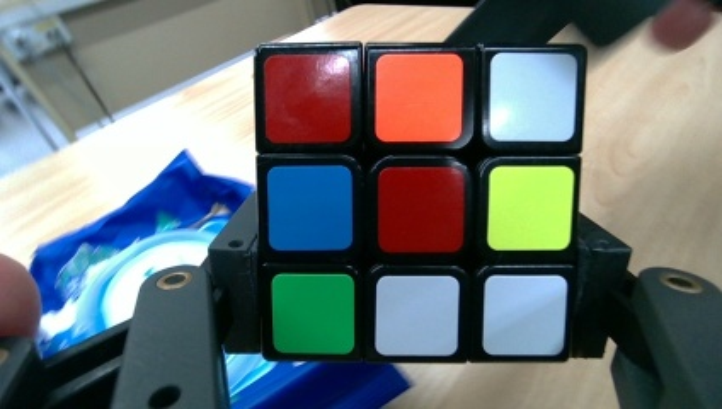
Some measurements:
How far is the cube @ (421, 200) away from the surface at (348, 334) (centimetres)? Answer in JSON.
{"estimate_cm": 3.0}
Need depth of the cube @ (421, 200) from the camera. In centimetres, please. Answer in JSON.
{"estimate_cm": 6.8}
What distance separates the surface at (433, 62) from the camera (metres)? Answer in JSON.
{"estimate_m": 0.064}
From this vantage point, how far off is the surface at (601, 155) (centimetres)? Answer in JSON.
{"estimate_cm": 23.0}
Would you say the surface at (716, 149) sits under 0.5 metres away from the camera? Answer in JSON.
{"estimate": true}
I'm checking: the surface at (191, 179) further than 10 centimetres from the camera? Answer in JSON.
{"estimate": true}
